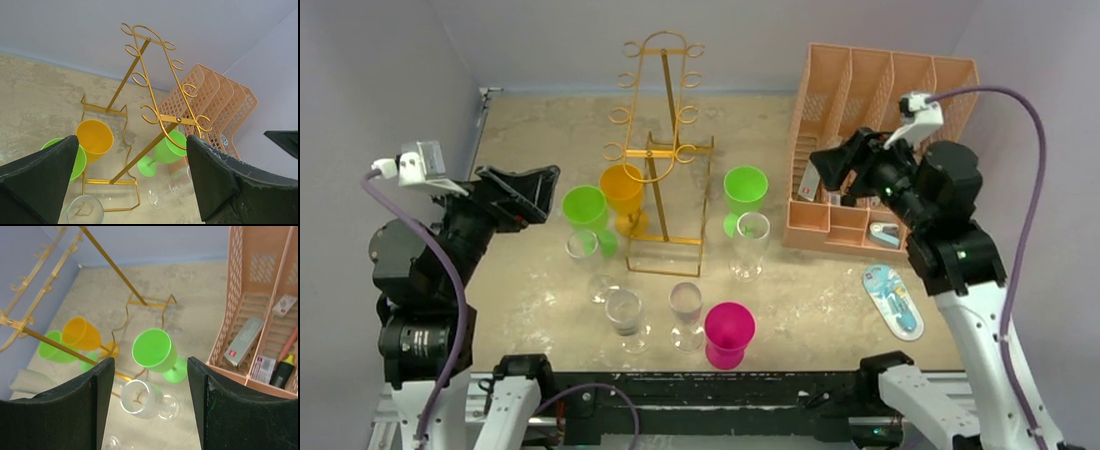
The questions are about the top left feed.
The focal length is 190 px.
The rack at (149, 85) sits twenty centimetres from the gripper's fingertips.
